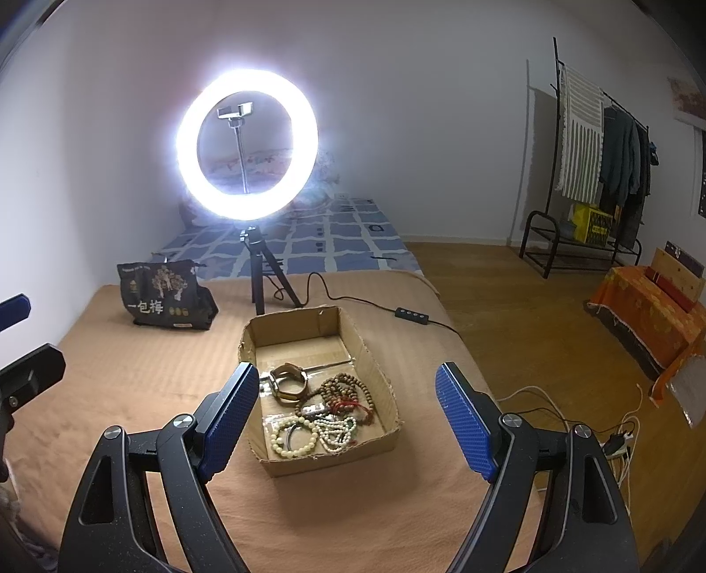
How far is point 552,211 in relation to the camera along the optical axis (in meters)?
1.684

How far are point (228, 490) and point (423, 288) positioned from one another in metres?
0.587

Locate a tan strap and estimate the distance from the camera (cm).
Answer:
[288, 381], 39.2 cm

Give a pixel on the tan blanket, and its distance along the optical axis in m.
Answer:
[132,397], 0.327 m

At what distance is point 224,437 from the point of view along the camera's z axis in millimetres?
75

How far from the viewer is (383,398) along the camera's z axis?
329 millimetres

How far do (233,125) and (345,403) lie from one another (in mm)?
452

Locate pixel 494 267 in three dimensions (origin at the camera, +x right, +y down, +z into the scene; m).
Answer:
(0.926, -0.159, 1.529)

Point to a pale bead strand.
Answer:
[337, 432]

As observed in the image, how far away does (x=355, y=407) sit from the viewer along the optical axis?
1.132ft

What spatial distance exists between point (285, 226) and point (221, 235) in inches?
10.86

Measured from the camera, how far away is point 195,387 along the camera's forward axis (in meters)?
0.371

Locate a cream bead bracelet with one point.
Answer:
[292,437]

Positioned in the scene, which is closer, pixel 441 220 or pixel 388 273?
pixel 388 273

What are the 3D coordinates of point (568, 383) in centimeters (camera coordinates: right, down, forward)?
(82.1, 33.7, 71.7)

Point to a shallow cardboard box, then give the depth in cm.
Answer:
[318, 388], 37.5 cm

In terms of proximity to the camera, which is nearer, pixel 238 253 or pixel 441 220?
pixel 238 253

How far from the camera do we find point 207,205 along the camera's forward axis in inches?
16.60

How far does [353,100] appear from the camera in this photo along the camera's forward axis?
1.319 m

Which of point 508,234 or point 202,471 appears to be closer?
point 202,471

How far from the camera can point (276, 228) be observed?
1.090 metres

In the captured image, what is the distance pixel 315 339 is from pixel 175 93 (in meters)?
1.332
